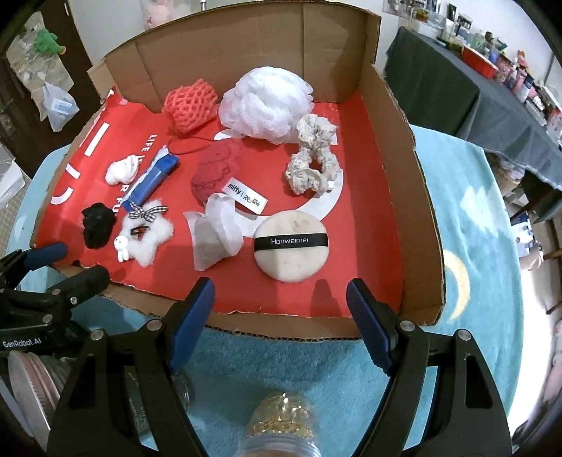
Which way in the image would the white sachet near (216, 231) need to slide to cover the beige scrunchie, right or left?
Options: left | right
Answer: right
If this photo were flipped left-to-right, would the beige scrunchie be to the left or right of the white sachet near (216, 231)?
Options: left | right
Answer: left
